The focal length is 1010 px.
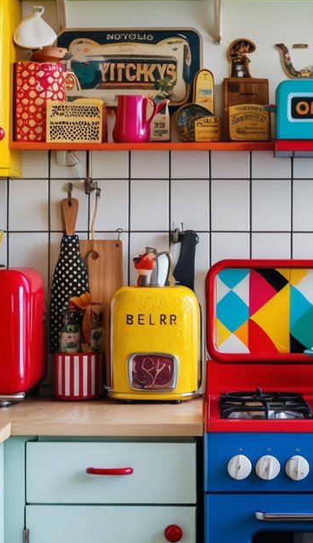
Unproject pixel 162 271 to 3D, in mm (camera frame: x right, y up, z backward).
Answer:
(17, 1, -2803)

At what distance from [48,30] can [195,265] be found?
0.79 m

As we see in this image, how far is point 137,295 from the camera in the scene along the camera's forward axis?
105 inches

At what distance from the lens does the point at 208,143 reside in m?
2.81

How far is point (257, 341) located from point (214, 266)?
10.1 inches

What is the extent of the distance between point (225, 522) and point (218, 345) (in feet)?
2.16

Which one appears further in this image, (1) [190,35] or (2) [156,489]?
(1) [190,35]

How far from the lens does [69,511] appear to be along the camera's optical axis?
2436 mm

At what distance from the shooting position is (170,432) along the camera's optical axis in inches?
94.4

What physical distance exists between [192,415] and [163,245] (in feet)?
2.07

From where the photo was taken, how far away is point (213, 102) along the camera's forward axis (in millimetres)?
2949

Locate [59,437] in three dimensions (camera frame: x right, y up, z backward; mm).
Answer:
(-232, -398, -2440)

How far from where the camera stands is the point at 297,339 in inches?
115

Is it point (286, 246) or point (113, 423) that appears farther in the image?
point (286, 246)

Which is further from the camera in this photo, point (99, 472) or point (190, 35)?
point (190, 35)

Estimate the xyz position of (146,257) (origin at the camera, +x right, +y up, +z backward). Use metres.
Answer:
(-0.03, 0.04, -2.76)

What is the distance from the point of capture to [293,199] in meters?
2.97

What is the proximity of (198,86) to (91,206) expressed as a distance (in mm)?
469

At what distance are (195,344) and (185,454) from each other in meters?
0.39

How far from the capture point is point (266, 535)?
7.91 feet

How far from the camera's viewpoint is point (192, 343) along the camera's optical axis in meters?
2.71
